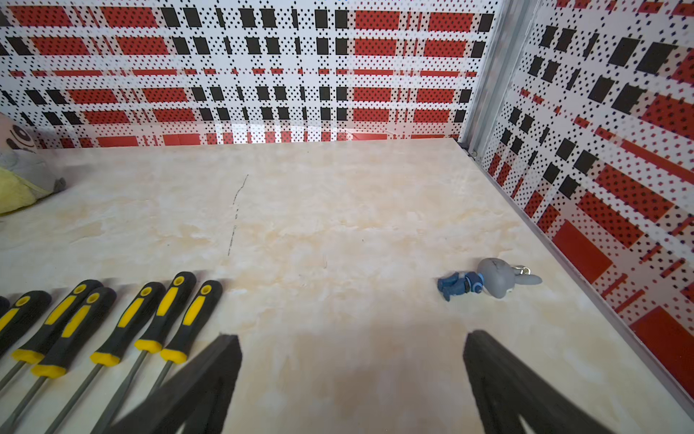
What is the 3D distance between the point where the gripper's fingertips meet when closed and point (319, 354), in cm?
10.9

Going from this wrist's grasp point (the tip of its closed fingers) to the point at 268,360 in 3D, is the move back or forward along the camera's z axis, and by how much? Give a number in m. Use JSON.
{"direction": "forward", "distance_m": 0.090}

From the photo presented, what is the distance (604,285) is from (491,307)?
0.176 m

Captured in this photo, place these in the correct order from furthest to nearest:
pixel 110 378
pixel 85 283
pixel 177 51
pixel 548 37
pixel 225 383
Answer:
1. pixel 177 51
2. pixel 548 37
3. pixel 85 283
4. pixel 110 378
5. pixel 225 383

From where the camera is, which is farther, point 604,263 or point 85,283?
point 604,263

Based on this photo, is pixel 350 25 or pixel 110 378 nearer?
pixel 110 378

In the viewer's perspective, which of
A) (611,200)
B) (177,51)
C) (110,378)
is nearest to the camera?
(110,378)

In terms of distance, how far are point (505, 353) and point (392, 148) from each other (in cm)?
39.0

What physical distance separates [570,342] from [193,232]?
379mm

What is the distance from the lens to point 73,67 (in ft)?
1.272

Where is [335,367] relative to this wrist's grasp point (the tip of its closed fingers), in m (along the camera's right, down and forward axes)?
(-0.010, 0.057, 0.087)

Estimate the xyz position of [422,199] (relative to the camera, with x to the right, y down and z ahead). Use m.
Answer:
(0.102, -0.018, 0.334)

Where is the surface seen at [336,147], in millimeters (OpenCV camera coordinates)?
(-22, -112, 437)

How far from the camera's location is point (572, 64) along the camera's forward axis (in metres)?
0.300

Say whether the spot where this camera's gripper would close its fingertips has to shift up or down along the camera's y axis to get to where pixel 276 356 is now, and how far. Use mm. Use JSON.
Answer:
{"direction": "down", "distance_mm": 52}

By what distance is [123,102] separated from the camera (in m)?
0.425

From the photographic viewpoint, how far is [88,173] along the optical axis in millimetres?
365

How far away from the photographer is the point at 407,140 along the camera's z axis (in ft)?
1.521

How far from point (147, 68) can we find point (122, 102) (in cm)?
8.4

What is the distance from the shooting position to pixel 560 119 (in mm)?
317

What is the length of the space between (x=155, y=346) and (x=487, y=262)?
0.927 feet

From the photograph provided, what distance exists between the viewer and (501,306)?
0.723 feet

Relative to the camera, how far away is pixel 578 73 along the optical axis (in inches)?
11.55

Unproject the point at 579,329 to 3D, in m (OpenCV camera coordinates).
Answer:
(0.197, 0.092, 0.207)

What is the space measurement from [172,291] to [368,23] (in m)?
0.423

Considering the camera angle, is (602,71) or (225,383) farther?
(602,71)

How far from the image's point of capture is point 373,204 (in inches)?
12.80
